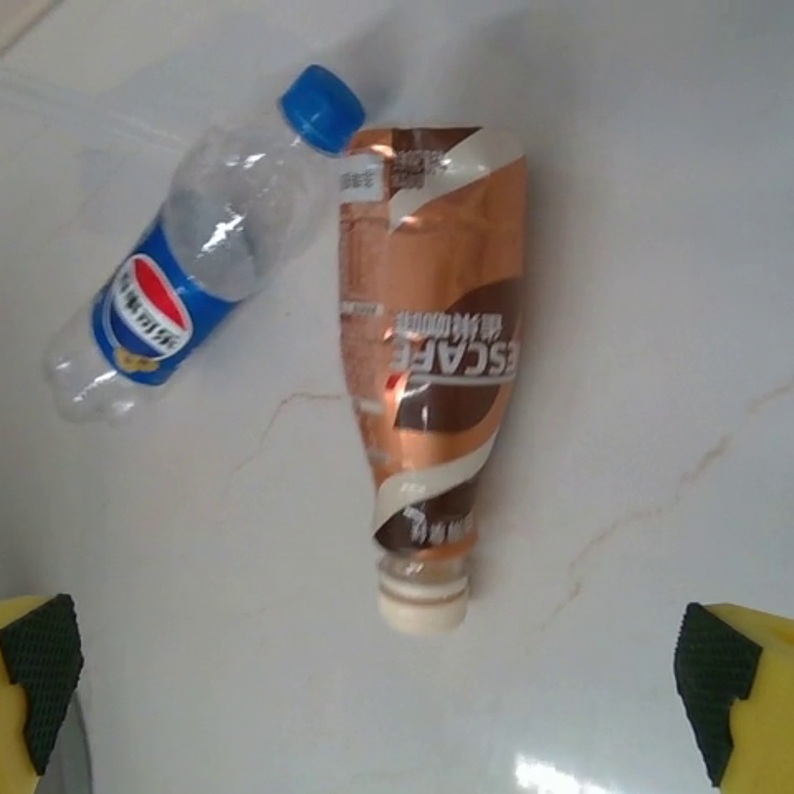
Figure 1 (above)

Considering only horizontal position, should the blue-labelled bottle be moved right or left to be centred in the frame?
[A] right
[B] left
[A] right
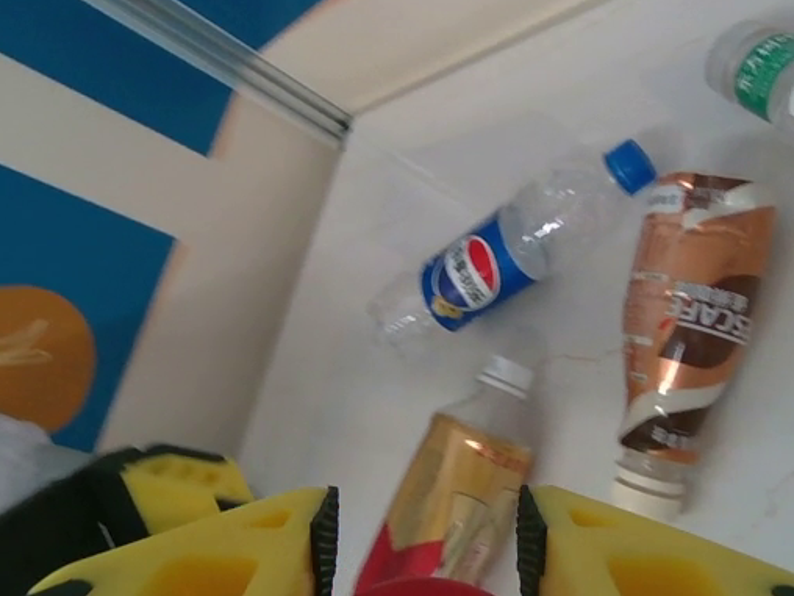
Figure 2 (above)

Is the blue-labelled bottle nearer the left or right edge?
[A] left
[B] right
[B] right
